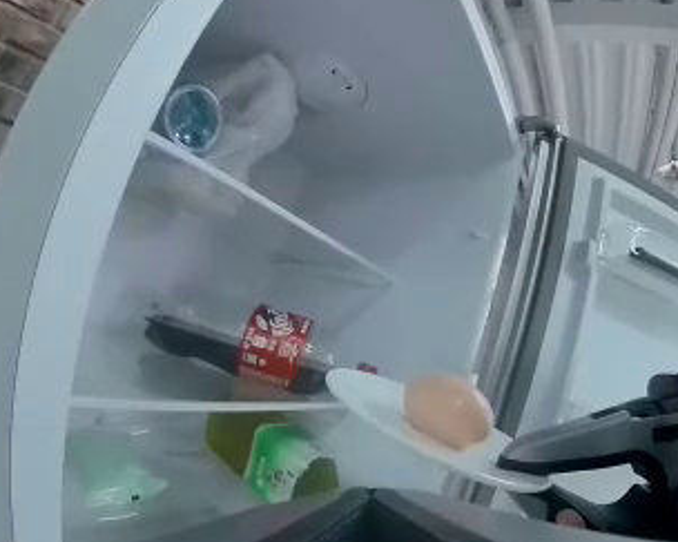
> In this picture, how far from the camera is the spot at pixel (554, 54) (cm)?
137.8cm
> In this picture, how far from the camera is the spot at pixel (183, 141) (cm)?
27.2cm
> In this picture, how far from the camera is the spot at pixel (123, 257) (cm)?
47.2cm
> In this picture, how far from the camera is the spot at pixel (199, 190) (cm)?
38.9cm
